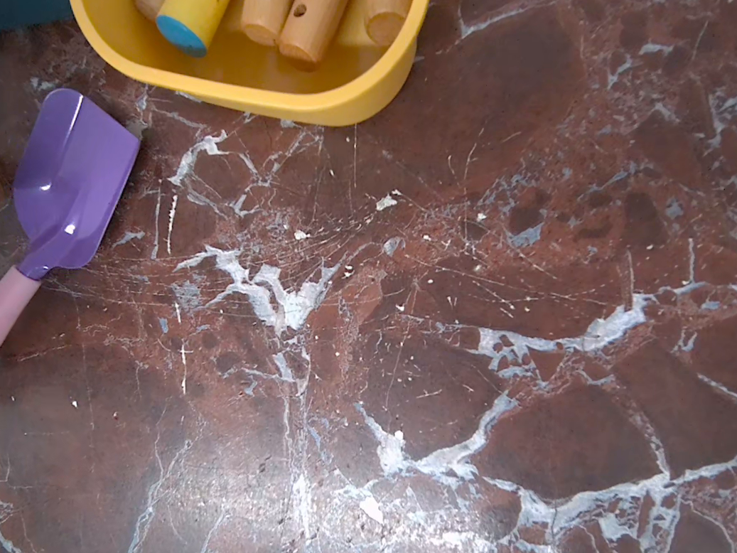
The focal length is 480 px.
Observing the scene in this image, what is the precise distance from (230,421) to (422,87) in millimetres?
206

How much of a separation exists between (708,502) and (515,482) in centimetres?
9.5

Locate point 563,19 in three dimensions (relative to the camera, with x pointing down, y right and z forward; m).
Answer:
(-0.120, 0.099, 0.253)

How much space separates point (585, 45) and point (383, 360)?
18.3cm

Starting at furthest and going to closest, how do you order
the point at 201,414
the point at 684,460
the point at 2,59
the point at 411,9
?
the point at 2,59 > the point at 201,414 > the point at 684,460 > the point at 411,9

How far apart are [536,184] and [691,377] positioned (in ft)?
0.394

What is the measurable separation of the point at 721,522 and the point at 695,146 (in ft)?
0.580

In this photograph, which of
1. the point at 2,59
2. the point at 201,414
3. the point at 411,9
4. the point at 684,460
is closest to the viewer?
the point at 411,9

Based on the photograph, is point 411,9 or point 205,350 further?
point 205,350

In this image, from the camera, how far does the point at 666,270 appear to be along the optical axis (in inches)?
9.56

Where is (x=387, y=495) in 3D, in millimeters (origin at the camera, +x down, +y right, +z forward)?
(116, 11, 262)

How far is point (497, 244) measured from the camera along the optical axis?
0.837ft

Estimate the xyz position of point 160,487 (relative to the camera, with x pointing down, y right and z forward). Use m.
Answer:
(0.121, -0.127, 0.284)

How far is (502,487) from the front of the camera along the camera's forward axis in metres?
0.252

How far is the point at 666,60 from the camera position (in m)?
0.245

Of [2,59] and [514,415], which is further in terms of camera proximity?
[2,59]

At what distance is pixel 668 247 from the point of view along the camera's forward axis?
0.797ft

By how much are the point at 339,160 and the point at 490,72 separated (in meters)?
0.090

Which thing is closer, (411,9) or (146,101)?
(411,9)

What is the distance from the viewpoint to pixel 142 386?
28.7 centimetres

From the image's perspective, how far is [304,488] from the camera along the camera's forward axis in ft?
0.885

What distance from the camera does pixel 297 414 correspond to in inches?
10.67

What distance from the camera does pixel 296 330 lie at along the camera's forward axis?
0.892 ft
